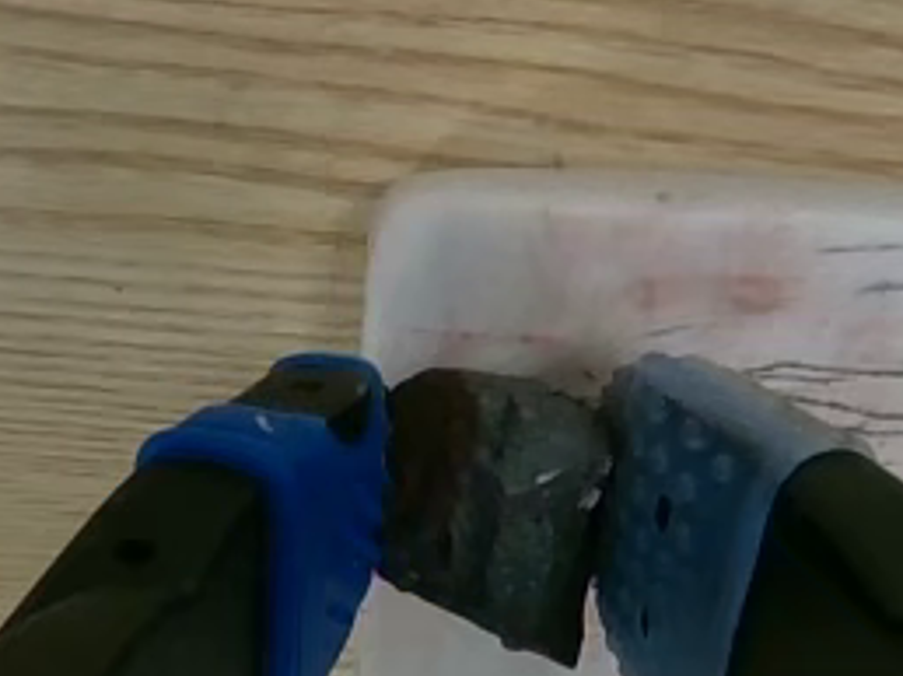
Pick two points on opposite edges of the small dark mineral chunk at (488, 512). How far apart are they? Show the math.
Physical size ≈ 2.2 cm
Opposite edges: (386, 497), (590, 527)
Size in pixels = √((590 - 386)² + (527 - 497)²) = 206 px
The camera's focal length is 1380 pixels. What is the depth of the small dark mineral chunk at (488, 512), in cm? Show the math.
Depth = focal length × physical size / size in pixels = 1380 × 2.2 / 206 = 14.7 cm
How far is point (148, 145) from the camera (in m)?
0.125
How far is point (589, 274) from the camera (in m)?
0.116
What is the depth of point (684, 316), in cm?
11.7
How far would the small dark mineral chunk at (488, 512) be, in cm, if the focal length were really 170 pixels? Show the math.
Depth = focal length × physical size / size in pixels = 170 × 2.2 / 206 = 1.8 cm
